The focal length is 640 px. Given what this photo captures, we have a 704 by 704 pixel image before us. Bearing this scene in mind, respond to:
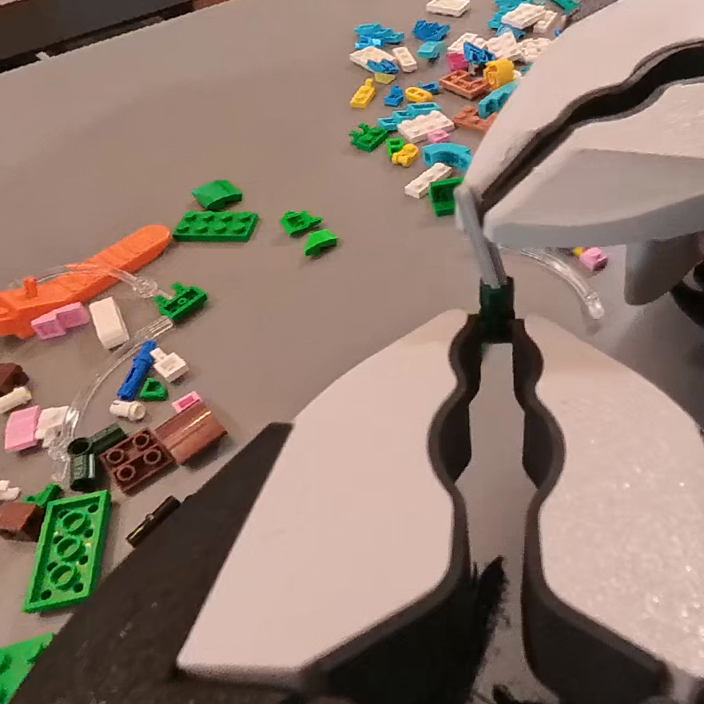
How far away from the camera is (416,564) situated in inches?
2.90

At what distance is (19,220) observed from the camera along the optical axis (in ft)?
1.07

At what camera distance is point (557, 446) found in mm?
87

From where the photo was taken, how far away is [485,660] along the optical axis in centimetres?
15.2
